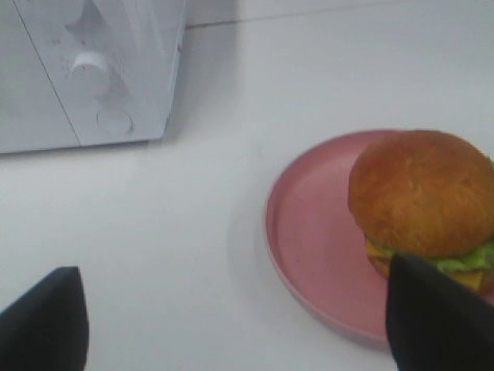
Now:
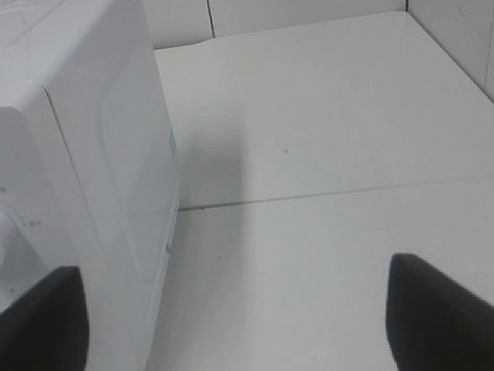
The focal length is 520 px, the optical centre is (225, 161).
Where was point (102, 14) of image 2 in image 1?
out of view
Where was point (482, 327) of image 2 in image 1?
on the gripper
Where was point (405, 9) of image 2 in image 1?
out of view
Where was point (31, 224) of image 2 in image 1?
out of view
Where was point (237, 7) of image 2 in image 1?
out of view
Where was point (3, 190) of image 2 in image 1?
out of view
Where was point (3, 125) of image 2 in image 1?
out of view
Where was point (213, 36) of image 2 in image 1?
out of view
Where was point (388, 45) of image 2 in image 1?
out of view
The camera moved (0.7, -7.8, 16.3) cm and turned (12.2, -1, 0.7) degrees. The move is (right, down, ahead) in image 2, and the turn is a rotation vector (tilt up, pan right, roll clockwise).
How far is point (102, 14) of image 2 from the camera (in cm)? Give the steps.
Same point in image 1: out of view, so can't triangulate
Depth by eye ≈ 35.7 cm
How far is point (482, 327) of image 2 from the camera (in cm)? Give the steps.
Same point in image 1: it moves with the camera, so can't triangulate
Depth by eye ≈ 9.1 cm
